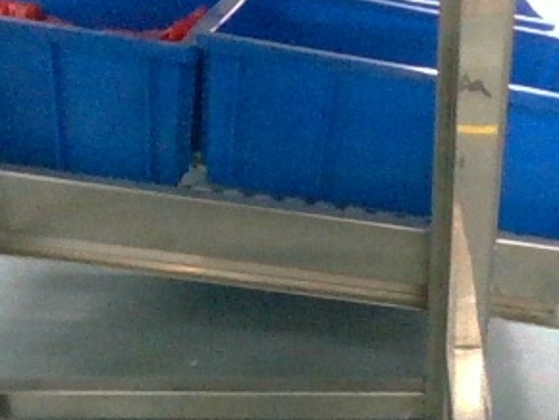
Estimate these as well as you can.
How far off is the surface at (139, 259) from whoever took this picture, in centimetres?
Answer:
roughly 89.6 centimetres
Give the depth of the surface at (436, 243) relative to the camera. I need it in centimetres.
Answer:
roughly 75.7 centimetres
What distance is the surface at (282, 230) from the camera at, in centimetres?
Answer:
roughly 85.7 centimetres
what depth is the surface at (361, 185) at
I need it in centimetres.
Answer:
roughly 89.2 centimetres
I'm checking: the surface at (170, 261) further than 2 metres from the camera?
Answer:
no
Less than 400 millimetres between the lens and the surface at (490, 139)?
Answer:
no
